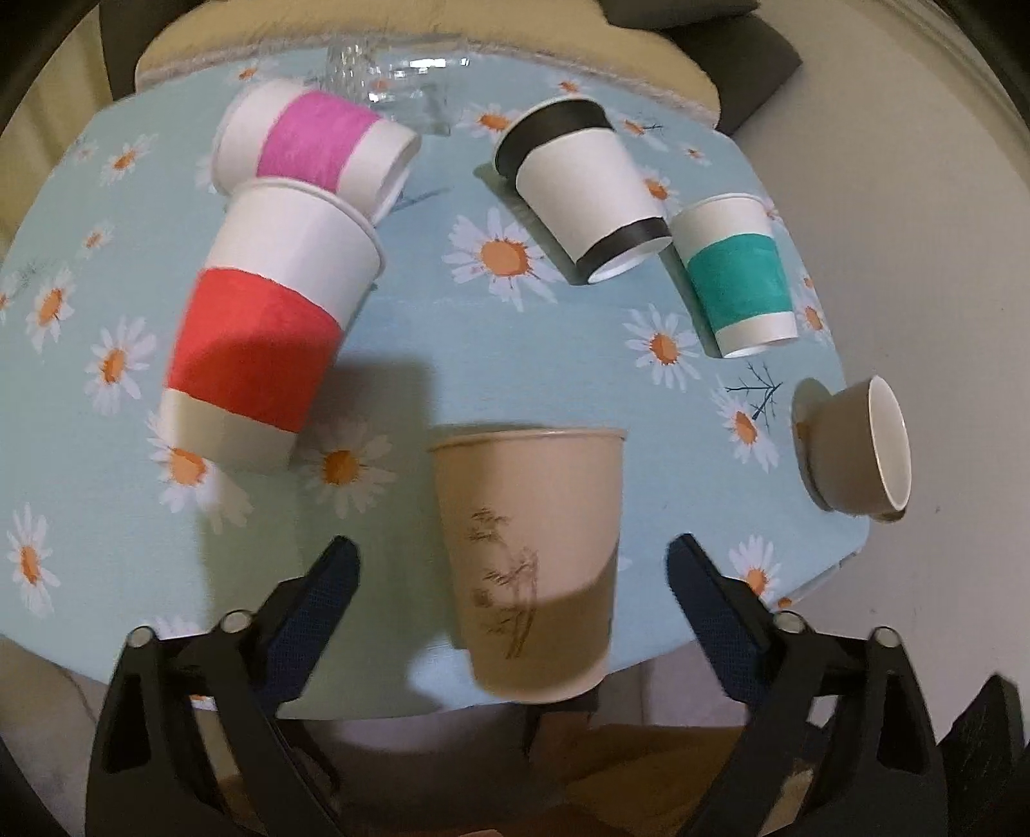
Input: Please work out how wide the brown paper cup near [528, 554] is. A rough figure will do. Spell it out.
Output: Fifty-three millimetres.
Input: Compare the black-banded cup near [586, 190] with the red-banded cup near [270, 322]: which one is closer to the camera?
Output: The red-banded cup.
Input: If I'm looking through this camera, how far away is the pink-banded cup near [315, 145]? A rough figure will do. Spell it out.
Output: One hundred twenty-one millimetres.
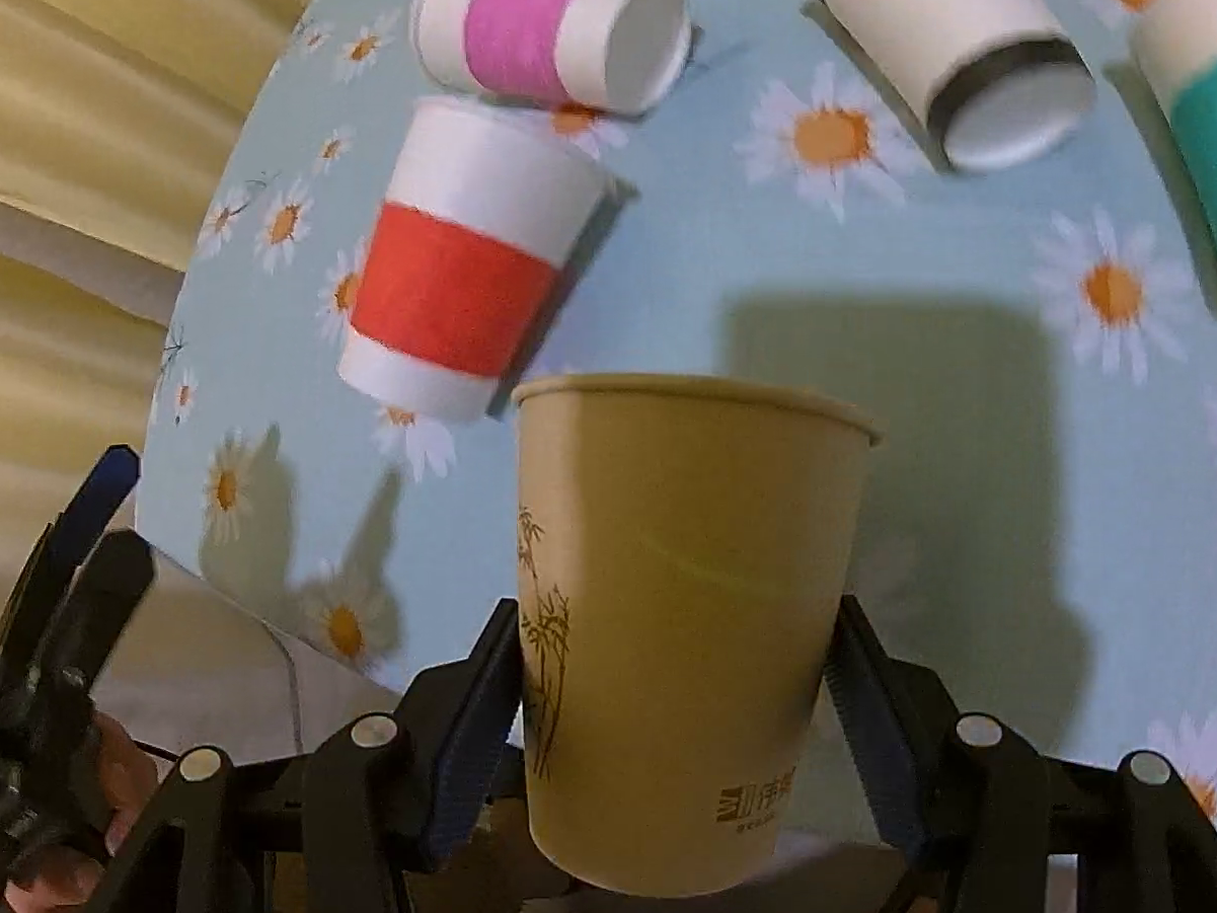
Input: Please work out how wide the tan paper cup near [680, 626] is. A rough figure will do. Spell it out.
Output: Fifty-two millimetres.
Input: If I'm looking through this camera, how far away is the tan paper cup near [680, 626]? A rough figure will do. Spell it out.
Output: Eighty-six millimetres.
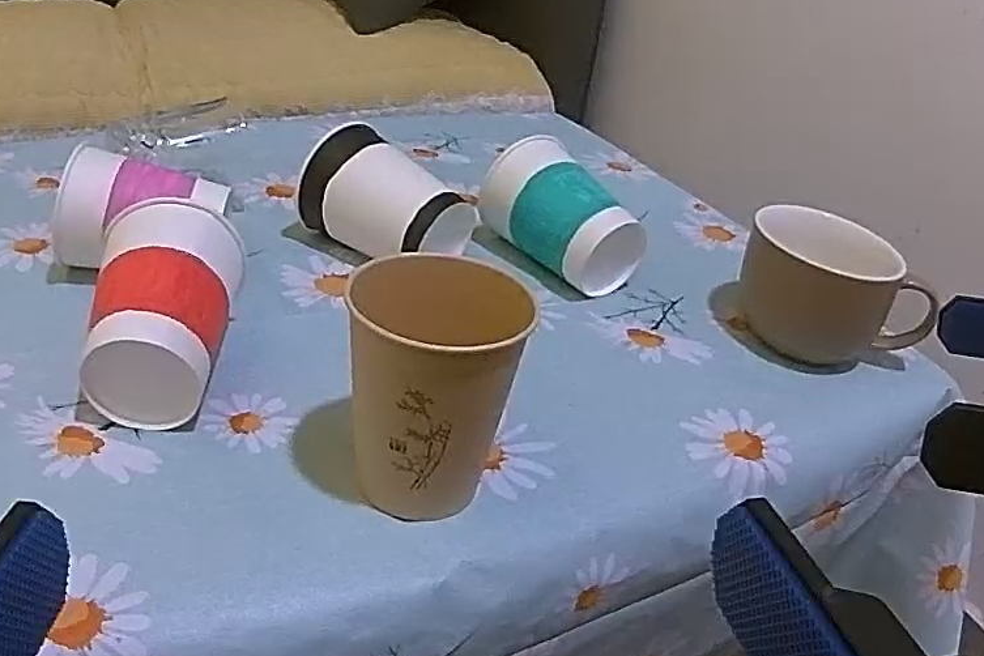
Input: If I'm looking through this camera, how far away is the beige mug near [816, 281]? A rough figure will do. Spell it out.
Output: Three hundred ninety-eight millimetres.
